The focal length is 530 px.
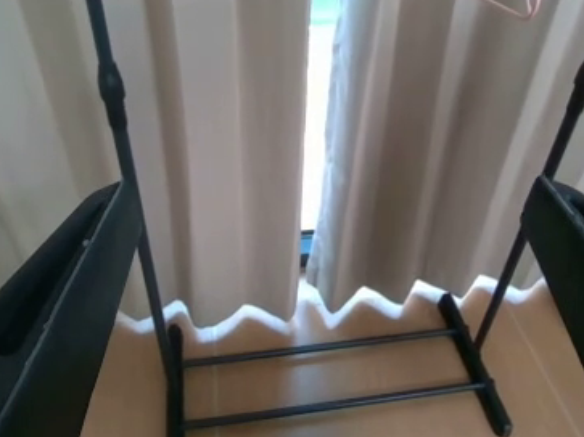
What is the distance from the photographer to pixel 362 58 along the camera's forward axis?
974mm

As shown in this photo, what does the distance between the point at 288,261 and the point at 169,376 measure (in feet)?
1.285

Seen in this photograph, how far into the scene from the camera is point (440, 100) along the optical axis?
1.060 m

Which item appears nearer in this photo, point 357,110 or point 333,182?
point 357,110

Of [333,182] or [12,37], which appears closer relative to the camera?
[12,37]

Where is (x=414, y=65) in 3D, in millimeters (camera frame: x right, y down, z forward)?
(237, -300, 1030)

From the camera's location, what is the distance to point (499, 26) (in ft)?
3.346

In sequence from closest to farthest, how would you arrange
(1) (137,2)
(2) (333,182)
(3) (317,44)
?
(1) (137,2), (3) (317,44), (2) (333,182)

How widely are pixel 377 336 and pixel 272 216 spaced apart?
0.478 m

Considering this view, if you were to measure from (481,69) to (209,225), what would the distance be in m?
0.673

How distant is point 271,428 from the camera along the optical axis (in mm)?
1261

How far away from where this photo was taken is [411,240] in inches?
51.92

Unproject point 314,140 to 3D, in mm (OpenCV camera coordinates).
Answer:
(50, -175, 1188)

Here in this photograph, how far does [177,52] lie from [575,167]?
94.4cm

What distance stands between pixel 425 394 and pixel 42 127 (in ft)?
3.477

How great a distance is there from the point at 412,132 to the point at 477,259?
479 mm

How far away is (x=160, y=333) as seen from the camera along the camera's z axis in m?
1.123

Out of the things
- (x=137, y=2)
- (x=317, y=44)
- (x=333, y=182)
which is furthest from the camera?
(x=333, y=182)

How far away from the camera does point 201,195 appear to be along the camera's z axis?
3.743 ft

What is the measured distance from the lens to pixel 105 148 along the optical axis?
107.6 cm

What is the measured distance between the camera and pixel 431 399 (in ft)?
4.318

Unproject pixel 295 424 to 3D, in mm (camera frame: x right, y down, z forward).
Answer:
(7, 492, 1265)

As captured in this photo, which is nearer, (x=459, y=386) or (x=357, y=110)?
(x=357, y=110)
